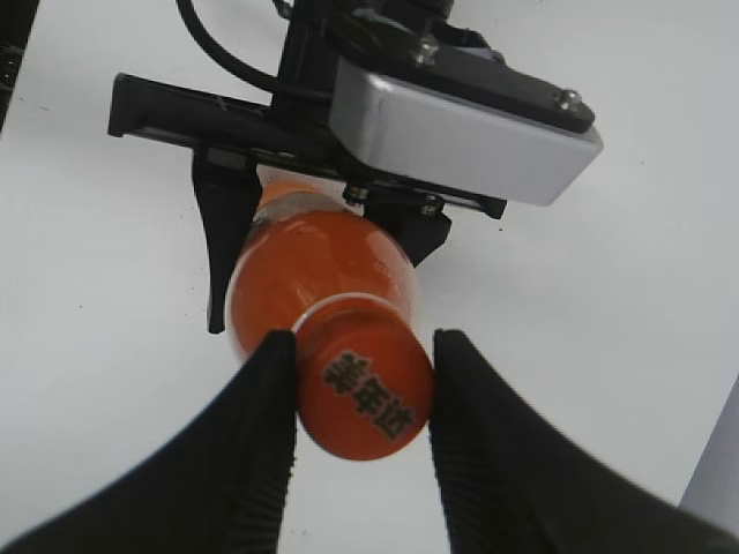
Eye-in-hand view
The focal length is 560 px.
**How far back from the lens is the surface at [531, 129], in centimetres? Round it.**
14 cm.

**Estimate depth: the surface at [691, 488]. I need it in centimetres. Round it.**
49 cm.

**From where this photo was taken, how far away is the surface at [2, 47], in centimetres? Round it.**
29 cm.

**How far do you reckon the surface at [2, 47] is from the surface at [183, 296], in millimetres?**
156 mm.

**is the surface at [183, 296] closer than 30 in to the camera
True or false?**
True.

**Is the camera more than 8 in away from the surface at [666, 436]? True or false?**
True.

